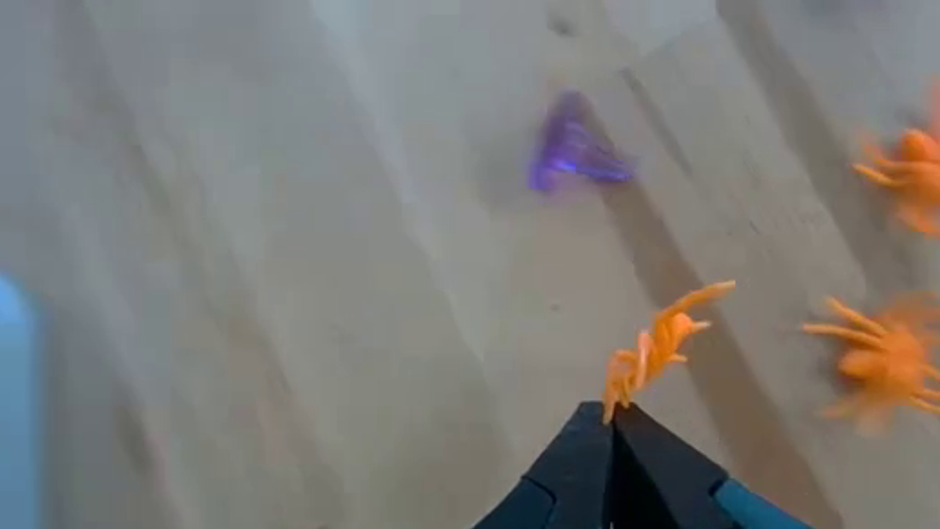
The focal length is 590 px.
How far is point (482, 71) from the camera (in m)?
0.146
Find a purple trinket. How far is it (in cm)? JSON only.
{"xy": [575, 149], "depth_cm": 14.1}
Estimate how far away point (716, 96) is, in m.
0.136
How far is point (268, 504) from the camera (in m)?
0.149
